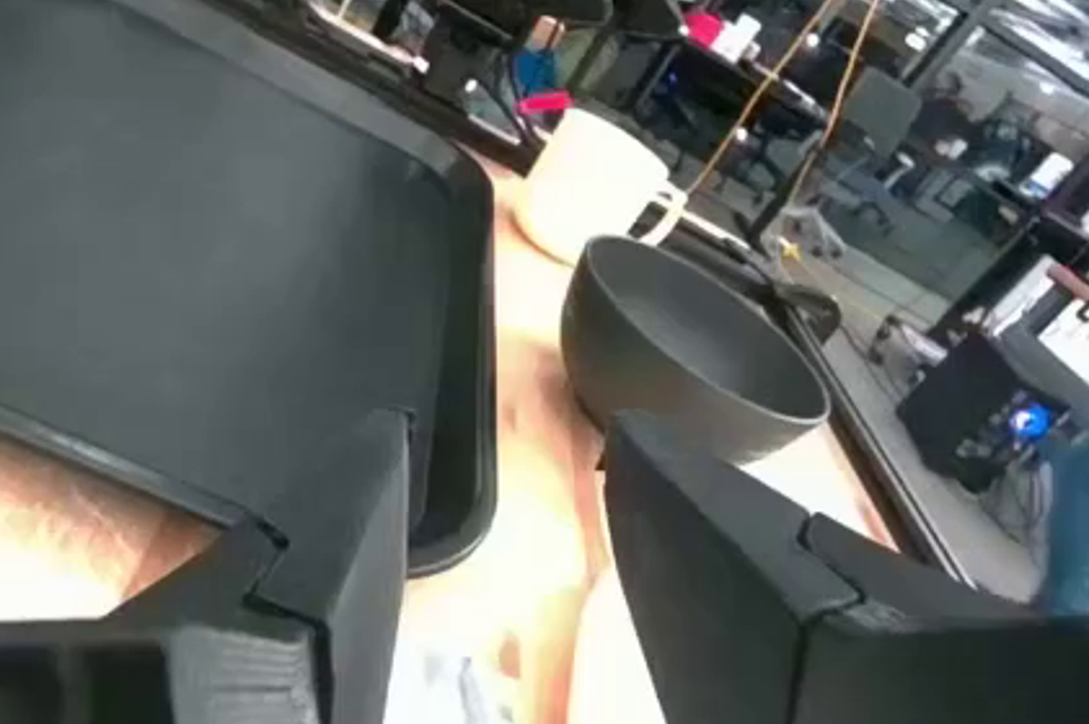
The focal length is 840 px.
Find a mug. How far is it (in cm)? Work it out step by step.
Location: (596, 177)
Edges: (566, 261), (637, 141)
Apparent size = √((637 - 566)² + (261 - 141)²) = 139 px
Actual size ≈ 10.1 cm
Depth = focal length · actual size / apparent size = 840 · 10.1 / 139 = 61.0 cm
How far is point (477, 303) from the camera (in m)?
0.458
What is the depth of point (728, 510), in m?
0.075
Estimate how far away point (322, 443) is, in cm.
33.5
